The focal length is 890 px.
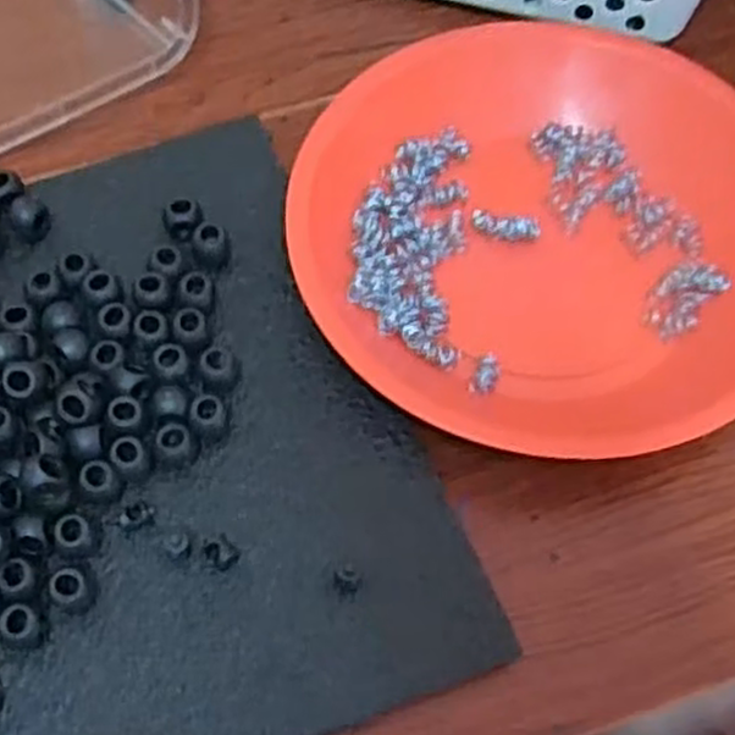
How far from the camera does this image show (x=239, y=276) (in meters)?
0.36

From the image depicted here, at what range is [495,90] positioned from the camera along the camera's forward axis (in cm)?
41.3

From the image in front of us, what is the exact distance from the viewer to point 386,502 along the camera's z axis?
0.31m

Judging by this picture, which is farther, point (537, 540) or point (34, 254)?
point (34, 254)

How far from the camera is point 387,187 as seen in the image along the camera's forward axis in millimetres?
387

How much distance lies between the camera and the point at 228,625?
284 millimetres

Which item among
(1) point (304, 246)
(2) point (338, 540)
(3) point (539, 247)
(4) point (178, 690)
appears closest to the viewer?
(4) point (178, 690)

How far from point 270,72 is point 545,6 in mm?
124

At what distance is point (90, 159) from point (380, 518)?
7.91 inches

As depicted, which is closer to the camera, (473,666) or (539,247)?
(473,666)

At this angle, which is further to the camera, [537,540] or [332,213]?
[332,213]

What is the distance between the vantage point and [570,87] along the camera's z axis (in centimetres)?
41.6

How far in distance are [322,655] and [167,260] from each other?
0.16 metres

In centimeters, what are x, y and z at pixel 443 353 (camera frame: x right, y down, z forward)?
(2.8, -0.3, 35.1)

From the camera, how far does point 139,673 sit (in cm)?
27.3

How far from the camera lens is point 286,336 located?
34.6cm

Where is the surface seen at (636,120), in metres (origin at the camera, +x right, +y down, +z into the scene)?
(0.109, -0.098, 0.410)

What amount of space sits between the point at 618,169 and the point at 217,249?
0.17 metres

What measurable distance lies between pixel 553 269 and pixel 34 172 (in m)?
0.22

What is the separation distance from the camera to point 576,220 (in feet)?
1.28

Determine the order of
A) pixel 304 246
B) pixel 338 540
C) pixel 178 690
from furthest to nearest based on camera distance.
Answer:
pixel 304 246 → pixel 338 540 → pixel 178 690

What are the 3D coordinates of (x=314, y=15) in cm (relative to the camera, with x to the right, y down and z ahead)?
(-2.8, -15.8, 45.2)

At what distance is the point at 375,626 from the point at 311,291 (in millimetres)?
126
